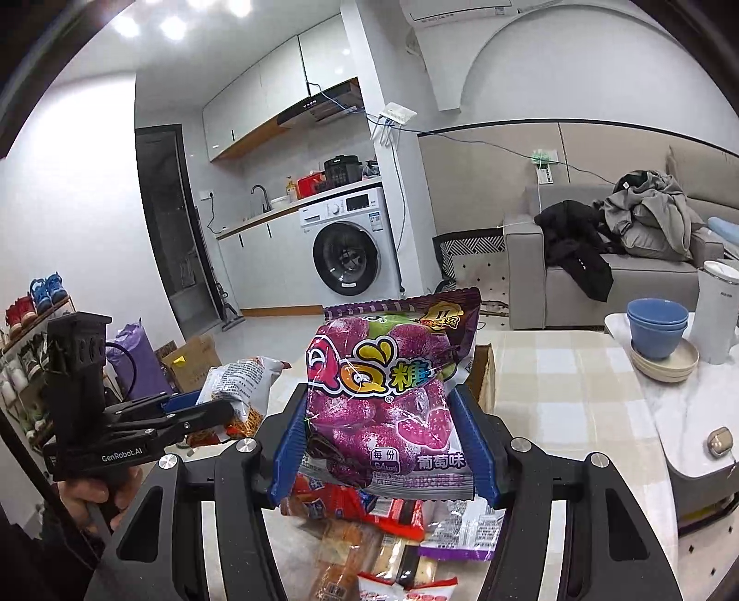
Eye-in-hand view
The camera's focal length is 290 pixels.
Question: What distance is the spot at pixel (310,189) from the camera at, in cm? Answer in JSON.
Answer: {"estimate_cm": 216}

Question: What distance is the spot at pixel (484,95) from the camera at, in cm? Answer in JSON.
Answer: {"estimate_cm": 153}

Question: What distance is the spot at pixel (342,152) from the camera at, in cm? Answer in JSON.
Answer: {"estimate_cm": 211}

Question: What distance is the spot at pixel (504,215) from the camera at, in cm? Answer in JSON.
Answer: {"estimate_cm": 190}

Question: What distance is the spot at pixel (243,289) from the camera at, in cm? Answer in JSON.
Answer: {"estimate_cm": 276}

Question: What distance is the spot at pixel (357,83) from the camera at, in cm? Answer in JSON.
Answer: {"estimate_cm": 154}

